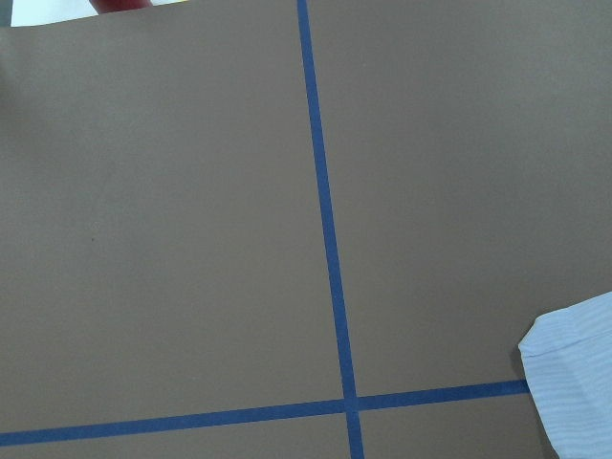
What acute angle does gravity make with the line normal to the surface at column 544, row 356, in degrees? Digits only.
4
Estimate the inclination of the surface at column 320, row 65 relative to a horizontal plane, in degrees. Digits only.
0
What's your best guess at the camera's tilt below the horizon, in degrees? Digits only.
73
